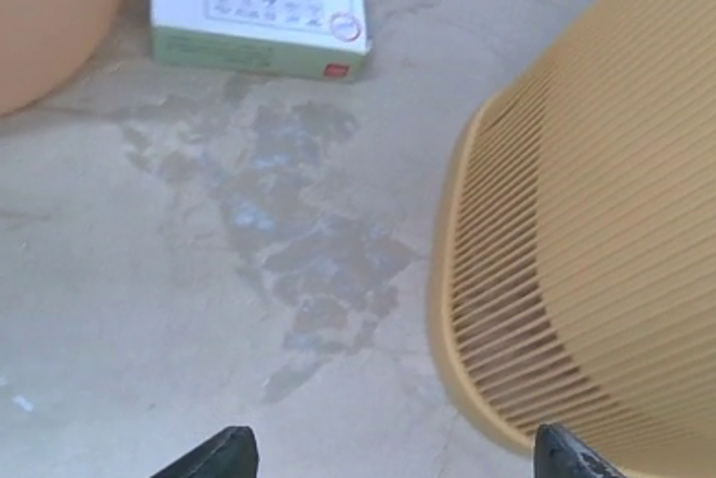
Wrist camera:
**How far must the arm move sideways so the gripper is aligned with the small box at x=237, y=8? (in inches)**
The left/right gap between the gripper fingers and the small box measures 3.6 in to the left.

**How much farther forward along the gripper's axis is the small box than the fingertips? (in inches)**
Depth-wise, along the approach, the small box lies in front of the fingers by 11.2 in.

